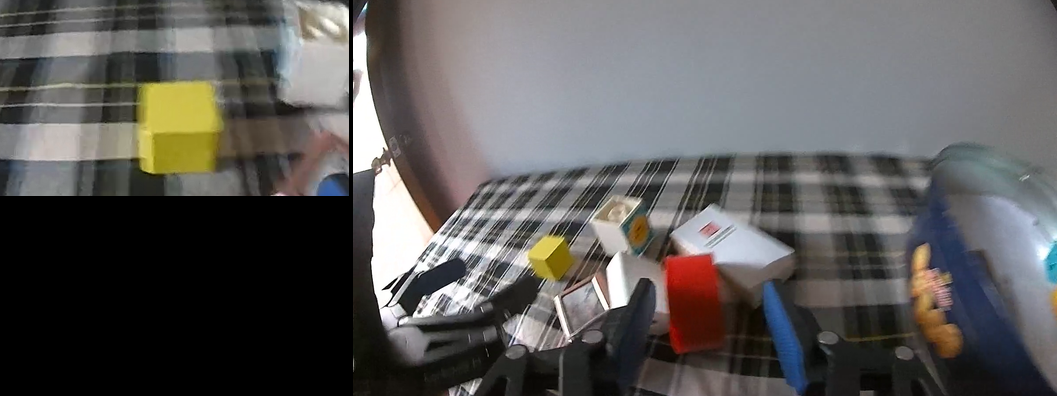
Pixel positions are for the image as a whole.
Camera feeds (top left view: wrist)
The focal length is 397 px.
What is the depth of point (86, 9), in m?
0.25
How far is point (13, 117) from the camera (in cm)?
18.8
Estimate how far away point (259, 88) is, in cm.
19.4
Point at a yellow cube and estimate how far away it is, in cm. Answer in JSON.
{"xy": [178, 127], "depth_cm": 14.7}
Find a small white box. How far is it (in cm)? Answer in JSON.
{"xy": [322, 53], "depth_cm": 15.8}
